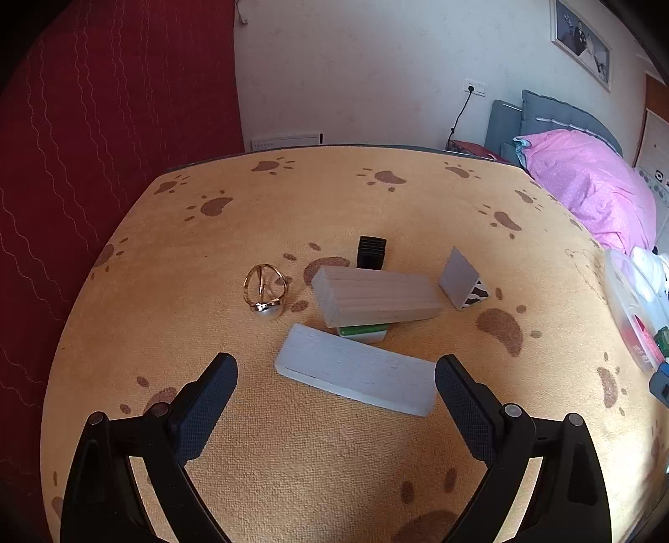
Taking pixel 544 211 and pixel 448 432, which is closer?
pixel 448 432

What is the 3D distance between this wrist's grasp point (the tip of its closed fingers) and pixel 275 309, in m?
0.053

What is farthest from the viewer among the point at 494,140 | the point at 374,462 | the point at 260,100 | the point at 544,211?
the point at 494,140

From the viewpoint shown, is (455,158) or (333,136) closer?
(455,158)

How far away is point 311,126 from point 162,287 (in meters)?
1.401

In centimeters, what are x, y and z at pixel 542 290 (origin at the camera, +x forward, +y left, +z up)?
(19.4, -20.6, -0.6)

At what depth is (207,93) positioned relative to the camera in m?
0.607

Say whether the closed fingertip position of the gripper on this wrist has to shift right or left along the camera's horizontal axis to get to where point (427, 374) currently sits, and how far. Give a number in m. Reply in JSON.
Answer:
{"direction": "right", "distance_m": 0.051}

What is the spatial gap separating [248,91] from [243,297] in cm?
140.9

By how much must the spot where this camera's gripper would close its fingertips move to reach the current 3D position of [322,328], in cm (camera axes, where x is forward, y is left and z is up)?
(3.5, 0.8, 0.6)

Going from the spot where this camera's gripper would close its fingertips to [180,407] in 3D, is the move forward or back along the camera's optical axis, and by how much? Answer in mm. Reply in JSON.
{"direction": "back", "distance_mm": 64}

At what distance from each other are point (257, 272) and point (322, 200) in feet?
0.409

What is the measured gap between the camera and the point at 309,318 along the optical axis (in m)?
0.170

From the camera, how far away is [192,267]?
0.201m

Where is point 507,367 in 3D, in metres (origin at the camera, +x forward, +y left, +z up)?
(0.145, -0.122, -0.059)

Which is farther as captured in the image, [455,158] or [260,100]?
[260,100]

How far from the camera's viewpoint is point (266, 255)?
211 mm

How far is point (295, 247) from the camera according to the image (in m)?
0.219

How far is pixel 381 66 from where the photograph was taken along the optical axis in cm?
101.5

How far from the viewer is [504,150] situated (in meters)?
1.185

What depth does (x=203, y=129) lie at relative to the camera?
615 millimetres

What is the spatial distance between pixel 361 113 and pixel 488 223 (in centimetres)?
131.4

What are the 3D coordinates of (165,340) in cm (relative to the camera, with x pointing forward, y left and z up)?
(15.2, 12.1, -4.0)

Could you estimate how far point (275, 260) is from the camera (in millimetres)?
207

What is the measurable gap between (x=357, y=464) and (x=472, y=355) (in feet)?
0.338

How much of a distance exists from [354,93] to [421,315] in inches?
57.06

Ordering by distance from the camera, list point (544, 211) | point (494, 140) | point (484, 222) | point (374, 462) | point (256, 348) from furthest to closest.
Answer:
point (494, 140), point (544, 211), point (484, 222), point (256, 348), point (374, 462)
